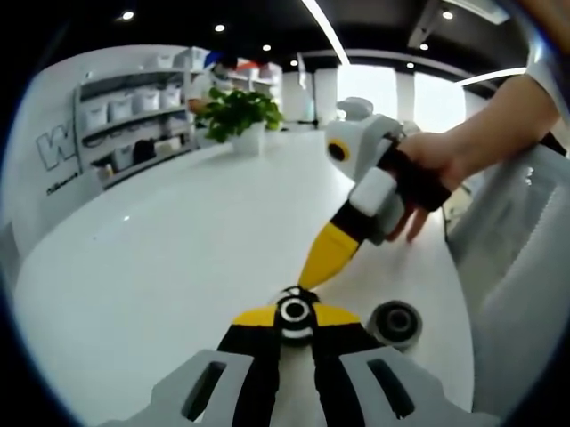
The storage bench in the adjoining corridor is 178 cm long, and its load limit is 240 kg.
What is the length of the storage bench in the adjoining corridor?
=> 178 cm
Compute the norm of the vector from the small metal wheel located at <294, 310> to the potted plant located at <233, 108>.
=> 70.3cm
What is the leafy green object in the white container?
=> It is a potted plant.
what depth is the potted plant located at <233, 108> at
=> 59.4cm
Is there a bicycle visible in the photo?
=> No, there is not.
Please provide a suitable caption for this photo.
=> A yellow-tipped gripper holds a small round part above a white table while a hand operates another device nearby.
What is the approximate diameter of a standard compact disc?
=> About 12 centimetres
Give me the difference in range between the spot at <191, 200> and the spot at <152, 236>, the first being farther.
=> 10.9cm
